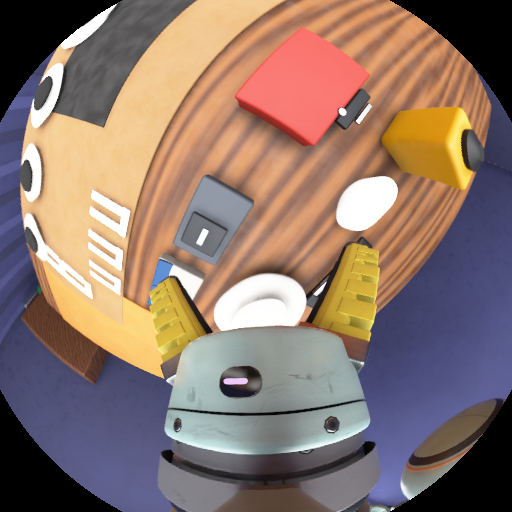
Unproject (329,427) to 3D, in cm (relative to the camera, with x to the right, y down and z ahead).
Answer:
(1.5, 3.4, 2.0)

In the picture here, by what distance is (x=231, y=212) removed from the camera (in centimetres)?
22.9

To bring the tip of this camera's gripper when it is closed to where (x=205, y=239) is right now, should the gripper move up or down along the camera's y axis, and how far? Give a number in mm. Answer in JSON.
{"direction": "up", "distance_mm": 38}

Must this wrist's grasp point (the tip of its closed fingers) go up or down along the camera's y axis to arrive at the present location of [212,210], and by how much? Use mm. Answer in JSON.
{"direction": "up", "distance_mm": 77}

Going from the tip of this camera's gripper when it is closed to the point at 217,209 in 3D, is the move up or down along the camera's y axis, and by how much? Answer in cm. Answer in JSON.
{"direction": "up", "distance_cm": 7.8}

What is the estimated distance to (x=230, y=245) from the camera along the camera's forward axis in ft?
0.932

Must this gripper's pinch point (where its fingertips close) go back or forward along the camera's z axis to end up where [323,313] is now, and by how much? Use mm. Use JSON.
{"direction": "back", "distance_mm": 55}

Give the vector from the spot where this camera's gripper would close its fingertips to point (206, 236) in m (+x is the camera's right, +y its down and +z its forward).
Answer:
(-0.072, -0.042, 0.117)

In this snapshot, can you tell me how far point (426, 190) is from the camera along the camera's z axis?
0.218 metres

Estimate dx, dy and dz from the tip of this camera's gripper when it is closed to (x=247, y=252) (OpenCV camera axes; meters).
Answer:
(-0.018, -0.021, 0.174)

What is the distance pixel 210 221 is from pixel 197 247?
0.046 m

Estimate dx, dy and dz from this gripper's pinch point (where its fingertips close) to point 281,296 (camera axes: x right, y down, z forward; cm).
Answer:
(4.0, 5.5, 17.4)

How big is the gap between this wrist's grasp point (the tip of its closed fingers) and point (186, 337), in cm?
6.5

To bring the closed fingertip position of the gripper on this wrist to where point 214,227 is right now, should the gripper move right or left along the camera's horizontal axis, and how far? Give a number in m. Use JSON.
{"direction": "left", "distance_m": 0.060}

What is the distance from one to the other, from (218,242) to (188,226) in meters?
0.049

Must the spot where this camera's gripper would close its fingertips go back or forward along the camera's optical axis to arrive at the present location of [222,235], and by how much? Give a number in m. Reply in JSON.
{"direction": "forward", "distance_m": 0.119}

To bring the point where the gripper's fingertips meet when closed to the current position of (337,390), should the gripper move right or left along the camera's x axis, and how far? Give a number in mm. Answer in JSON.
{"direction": "right", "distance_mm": 16}

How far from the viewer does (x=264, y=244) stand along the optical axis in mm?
284

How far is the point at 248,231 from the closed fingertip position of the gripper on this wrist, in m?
0.164
